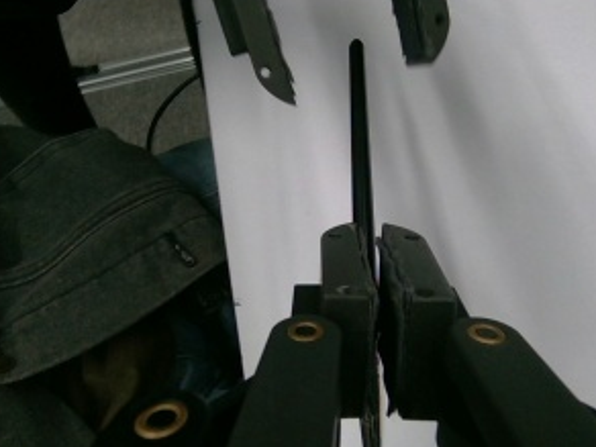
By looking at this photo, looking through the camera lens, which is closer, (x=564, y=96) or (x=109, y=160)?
(x=564, y=96)

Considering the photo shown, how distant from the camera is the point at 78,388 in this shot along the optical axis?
0.27m

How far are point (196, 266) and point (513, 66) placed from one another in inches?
8.81

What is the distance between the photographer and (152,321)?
10.94 inches

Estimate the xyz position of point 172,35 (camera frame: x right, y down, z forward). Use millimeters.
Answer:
(-337, -507, 1219)

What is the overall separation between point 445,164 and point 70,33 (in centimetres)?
137.0

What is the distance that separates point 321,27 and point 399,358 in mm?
269

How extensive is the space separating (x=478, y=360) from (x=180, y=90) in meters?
1.17

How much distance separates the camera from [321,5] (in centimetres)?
30.4

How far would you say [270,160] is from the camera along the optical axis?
0.836ft

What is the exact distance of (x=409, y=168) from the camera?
23.9 cm

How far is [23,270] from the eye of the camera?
265 millimetres

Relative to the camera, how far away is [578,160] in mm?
225

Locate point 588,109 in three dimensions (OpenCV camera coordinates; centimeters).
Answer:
(16.3, -6.4, 23.8)

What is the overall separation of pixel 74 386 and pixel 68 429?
0.077 feet

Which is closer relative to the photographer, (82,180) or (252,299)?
(252,299)

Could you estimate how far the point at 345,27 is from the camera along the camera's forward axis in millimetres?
291

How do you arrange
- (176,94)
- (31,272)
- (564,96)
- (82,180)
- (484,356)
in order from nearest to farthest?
(484,356), (564,96), (31,272), (82,180), (176,94)

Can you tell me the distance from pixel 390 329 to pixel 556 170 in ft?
0.64

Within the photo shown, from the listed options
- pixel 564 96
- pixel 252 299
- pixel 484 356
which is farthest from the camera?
pixel 564 96

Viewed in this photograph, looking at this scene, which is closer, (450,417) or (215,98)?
(450,417)

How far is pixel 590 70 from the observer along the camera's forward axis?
9.78 inches

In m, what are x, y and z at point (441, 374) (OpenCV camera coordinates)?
(0.023, 0.025, 0.071)
